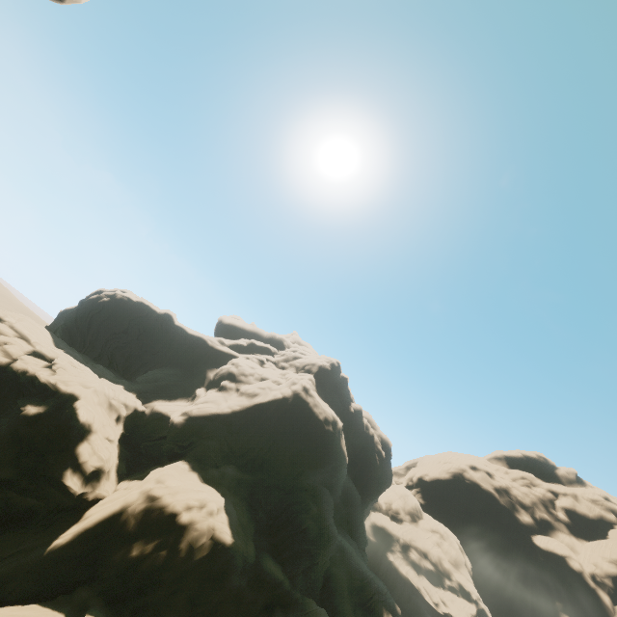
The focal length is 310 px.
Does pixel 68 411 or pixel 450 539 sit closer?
pixel 68 411

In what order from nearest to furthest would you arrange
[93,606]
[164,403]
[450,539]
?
[93,606]
[164,403]
[450,539]

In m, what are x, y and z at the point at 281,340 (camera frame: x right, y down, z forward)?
(-5.94, 6.98, 66.69)

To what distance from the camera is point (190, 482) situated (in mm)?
27531

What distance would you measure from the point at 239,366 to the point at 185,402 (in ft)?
32.0

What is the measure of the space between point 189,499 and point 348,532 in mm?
36265

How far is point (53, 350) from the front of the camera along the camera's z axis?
31047 mm

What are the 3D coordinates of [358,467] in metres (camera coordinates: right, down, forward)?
(9.18, 29.33, 57.06)

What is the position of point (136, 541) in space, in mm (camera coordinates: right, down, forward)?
(-12202, 16509, 21875)

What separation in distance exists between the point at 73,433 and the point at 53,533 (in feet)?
22.2

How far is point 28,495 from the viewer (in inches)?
899

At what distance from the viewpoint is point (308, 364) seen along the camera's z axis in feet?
180

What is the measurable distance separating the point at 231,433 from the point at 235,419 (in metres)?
1.54

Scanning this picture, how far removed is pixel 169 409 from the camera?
117ft

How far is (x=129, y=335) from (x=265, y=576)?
122 feet

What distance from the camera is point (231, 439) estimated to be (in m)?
36.4

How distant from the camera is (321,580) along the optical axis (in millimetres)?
33938

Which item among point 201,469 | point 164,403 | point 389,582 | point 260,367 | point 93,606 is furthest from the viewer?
point 389,582

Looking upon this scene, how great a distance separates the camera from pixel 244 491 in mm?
32719

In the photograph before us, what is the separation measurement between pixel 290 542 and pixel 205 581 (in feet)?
36.1

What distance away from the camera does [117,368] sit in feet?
152

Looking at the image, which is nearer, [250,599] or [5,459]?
[5,459]

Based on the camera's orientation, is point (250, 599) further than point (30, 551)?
Yes
